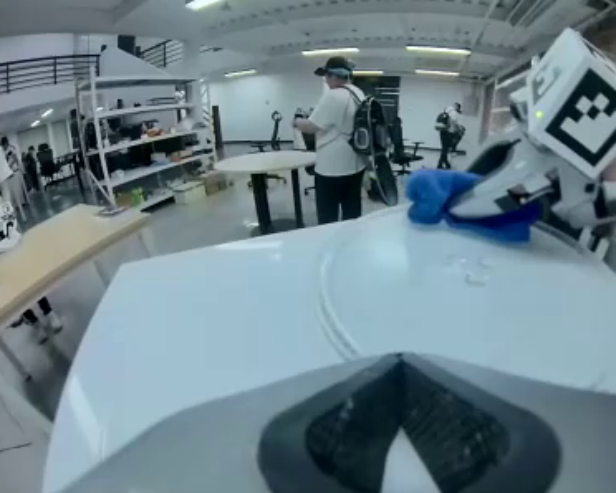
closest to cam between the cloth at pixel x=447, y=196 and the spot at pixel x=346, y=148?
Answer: The cloth at pixel x=447, y=196
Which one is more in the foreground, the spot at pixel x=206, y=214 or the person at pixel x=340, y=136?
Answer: The person at pixel x=340, y=136
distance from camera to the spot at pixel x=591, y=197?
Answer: 10 cm
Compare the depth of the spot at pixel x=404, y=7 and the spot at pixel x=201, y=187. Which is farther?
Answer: The spot at pixel x=201, y=187
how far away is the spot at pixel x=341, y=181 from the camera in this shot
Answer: 178 cm
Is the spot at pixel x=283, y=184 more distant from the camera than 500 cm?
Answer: No
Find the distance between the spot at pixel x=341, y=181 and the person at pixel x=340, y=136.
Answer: 33 cm
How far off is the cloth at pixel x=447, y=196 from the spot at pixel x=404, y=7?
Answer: 405 cm
